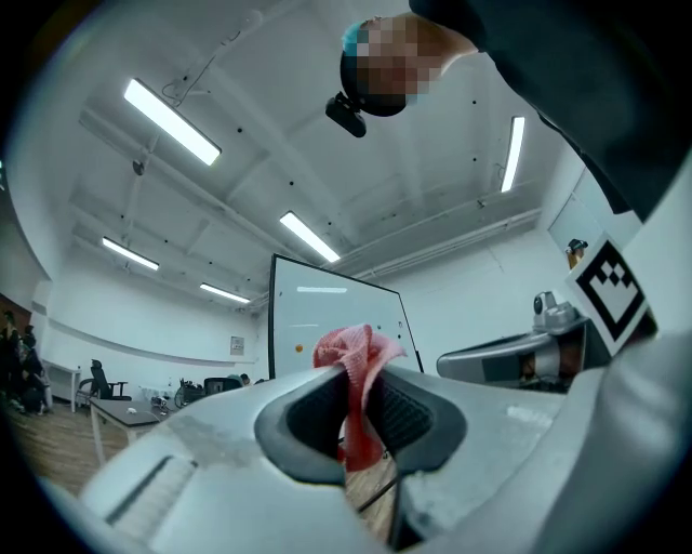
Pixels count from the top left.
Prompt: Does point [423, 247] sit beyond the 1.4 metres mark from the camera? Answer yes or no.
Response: yes

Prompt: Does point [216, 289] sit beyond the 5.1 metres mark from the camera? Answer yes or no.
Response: no

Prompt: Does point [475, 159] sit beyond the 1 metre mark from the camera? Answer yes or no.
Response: yes

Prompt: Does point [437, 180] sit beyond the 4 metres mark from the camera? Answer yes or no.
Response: no

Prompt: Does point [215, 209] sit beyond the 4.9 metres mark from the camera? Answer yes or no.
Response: no

